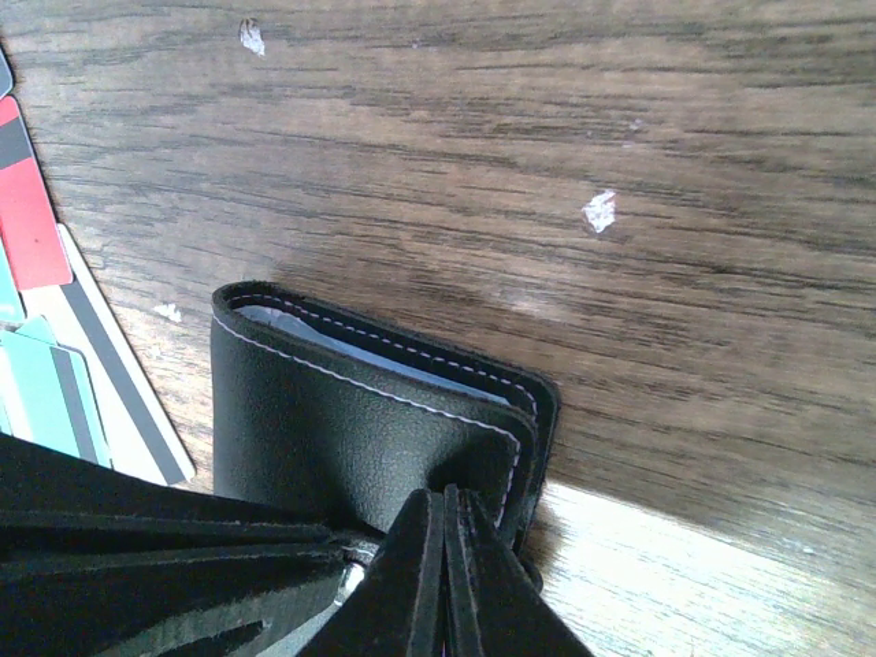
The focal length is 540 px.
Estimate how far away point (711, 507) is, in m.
0.09
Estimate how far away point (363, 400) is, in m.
0.09
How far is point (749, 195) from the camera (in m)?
0.07
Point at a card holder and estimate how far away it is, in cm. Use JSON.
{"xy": [345, 411], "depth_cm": 9.6}
